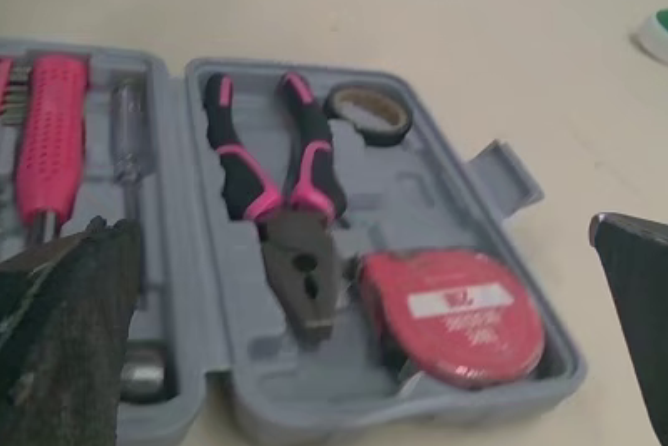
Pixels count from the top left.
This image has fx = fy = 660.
(1) If a flash went off at the camera, which object would its light reach first, the black tape roll or the tape measure?
Solution: the tape measure
(2) If this shot were printed on clear film and looked at from the back, would the black tape roll appear on the right or left of the tape measure?
Solution: right
(3) Which way would you flick the black tape roll, left or right from the camera's view, to shrink its gap to the tape measure?
Solution: right
